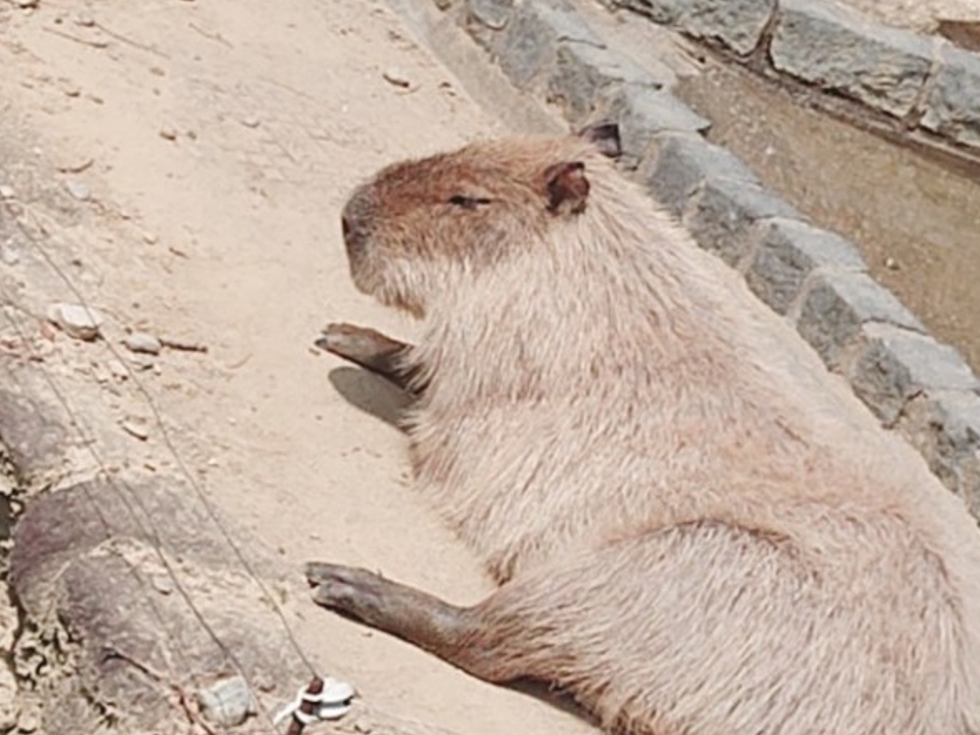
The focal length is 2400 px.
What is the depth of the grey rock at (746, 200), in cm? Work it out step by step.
Opposite edges: (715, 147), (789, 218)
Real size ≈ 26.8 cm
Size in the image = sqrt((789 - 715)^2 + (218 - 147)^2) = 103 px
Distance from the camera = focal length * real size / size in the image = 2400 * 26.8 / 103 = 624.5 cm
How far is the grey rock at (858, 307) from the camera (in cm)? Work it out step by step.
Opposite edges: (798, 333), (891, 295)
Real size ≈ 24.8 cm
Size in the image = sqrt((891 - 798)^2 + (333 - 295)^2) = 100 px
Distance from the camera = focal length * real size / size in the image = 2400 * 24.8 / 100 = 595.2 cm
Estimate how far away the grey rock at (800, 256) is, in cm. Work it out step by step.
Opposite edges: (757, 297), (845, 241)
Real size ≈ 26.7 cm
Size in the image = sqrt((845 - 757)^2 + (297 - 241)^2) = 104 px
Distance from the camera = focal length * real size / size in the image = 2400 * 26.7 / 104 = 616.2 cm
